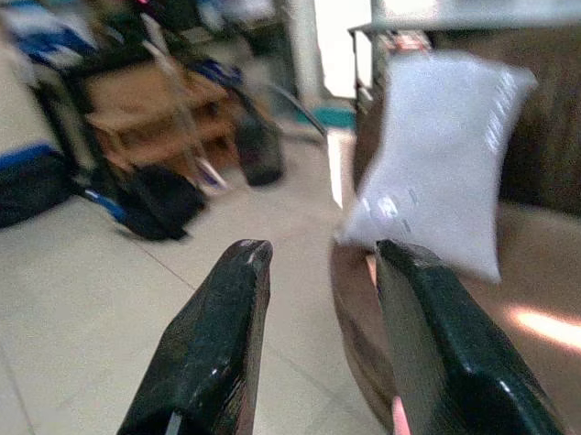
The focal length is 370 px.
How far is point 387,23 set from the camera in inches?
45.81

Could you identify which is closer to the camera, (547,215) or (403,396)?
(403,396)

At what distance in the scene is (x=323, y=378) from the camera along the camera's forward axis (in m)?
0.95

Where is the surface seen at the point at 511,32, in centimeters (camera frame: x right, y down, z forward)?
(49.4, -41.4, 82.6)

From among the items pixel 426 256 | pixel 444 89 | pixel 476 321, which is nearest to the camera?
pixel 476 321

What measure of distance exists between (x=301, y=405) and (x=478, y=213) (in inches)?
24.16

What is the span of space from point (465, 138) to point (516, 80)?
0.17 meters

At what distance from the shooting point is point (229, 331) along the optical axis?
0.204ft

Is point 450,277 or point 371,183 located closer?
point 450,277

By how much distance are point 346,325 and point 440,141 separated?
0.38m

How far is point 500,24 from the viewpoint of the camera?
0.92 meters

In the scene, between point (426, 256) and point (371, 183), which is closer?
point (426, 256)

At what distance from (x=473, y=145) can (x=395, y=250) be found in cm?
64.3

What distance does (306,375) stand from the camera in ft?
3.18

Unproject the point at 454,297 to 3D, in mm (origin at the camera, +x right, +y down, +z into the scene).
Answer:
(30, 15, 68)

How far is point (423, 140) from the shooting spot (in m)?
0.66

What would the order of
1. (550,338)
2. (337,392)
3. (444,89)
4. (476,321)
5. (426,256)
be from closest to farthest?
1. (476,321)
2. (426,256)
3. (550,338)
4. (444,89)
5. (337,392)

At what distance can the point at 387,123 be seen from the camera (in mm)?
737

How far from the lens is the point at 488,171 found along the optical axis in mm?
652

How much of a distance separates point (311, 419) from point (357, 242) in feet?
1.54

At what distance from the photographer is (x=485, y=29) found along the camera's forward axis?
3.053 ft

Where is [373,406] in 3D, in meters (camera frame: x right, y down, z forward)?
(0.182, 0.414, 0.816)

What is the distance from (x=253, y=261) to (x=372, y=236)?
0.61m
